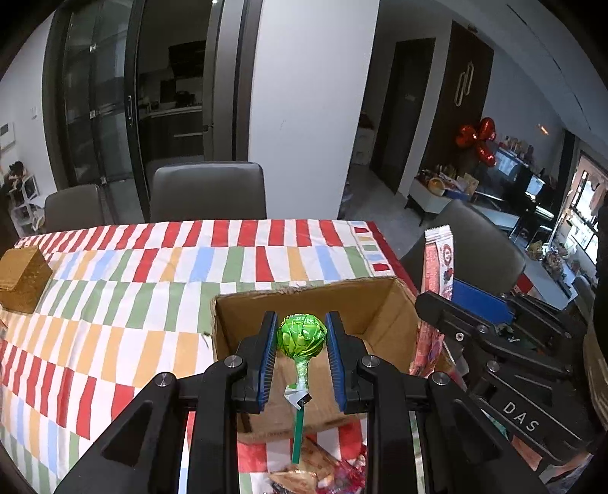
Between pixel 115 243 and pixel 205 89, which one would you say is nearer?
pixel 115 243

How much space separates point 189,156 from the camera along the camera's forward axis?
111.52 inches

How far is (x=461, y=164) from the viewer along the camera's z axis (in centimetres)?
201.9

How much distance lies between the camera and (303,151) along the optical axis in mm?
1225

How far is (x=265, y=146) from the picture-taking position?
1174 millimetres

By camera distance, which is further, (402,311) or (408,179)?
(408,179)

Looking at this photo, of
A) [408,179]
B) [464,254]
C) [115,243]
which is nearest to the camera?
[115,243]

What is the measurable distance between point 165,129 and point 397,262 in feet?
11.145

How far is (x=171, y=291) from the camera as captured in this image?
40.2 cm

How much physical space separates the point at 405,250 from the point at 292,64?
5.343ft

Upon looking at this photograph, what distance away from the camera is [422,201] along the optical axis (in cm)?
210.4

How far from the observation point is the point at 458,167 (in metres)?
2.068

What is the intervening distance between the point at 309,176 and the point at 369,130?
2323 mm

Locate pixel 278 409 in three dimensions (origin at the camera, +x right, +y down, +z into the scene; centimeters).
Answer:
(-3.2, 20.8, 27.3)

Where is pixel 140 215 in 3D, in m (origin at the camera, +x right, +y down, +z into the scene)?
(-1.235, -0.333, 1.473)

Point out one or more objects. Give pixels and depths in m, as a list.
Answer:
- open cardboard box (380, 308): 0.326 m
- green lollipop (302, 334): 0.110 m

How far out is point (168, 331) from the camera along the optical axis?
1.112ft

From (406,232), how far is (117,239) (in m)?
2.182
